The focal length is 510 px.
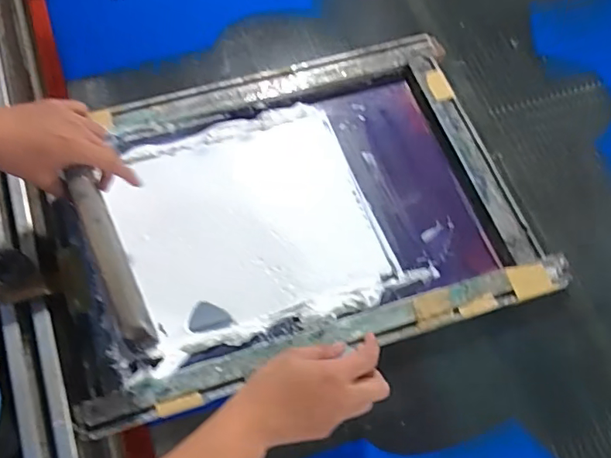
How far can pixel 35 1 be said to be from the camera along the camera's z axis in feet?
4.08

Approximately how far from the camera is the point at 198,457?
0.40 meters

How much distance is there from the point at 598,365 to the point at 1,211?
2.420 ft

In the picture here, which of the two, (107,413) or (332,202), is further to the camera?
(332,202)

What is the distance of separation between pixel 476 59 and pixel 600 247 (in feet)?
1.05

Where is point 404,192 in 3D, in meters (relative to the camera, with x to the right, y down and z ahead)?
(0.131, -0.048, 0.703)

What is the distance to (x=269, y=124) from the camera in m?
0.73

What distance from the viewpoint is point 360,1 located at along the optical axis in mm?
1146

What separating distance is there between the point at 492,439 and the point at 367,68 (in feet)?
1.70

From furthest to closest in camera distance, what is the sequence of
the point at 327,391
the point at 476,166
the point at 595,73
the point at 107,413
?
the point at 595,73 > the point at 476,166 > the point at 107,413 > the point at 327,391

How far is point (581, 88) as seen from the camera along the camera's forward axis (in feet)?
2.65

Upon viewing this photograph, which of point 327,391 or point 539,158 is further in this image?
point 539,158

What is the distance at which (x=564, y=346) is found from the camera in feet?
2.03

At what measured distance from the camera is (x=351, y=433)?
0.56m

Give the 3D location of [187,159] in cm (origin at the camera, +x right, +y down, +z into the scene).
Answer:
(-16.4, -9.5, 70.4)

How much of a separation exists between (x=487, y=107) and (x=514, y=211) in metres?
0.18

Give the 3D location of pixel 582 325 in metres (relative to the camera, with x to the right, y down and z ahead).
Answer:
(0.329, 0.116, 0.635)

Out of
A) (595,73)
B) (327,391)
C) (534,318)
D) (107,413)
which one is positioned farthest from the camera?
(595,73)

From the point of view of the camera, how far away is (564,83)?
0.81 meters

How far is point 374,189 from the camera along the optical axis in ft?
2.32

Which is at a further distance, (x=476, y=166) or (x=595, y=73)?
(x=595, y=73)

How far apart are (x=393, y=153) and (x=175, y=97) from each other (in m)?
0.31

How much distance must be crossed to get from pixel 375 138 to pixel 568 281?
0.31m
